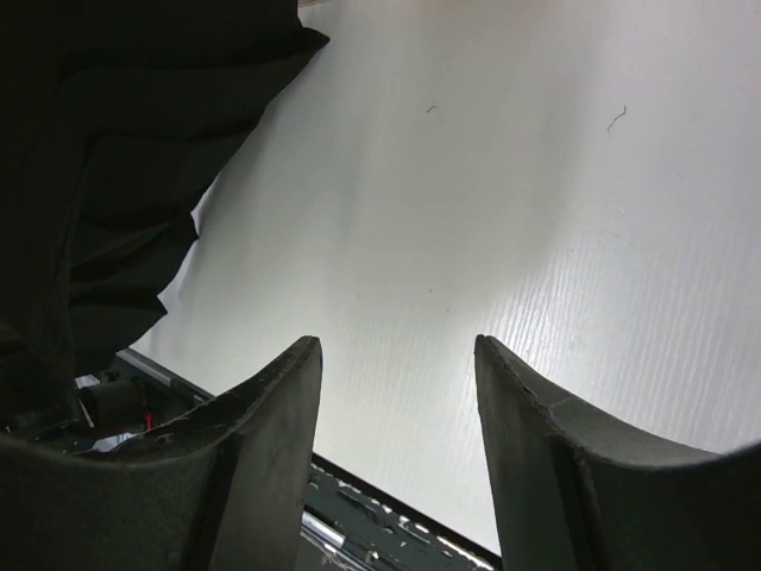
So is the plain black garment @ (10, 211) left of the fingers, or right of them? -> left
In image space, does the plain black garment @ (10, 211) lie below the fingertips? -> no
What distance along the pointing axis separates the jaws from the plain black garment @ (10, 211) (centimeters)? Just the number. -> 9.9
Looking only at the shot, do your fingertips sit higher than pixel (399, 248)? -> no
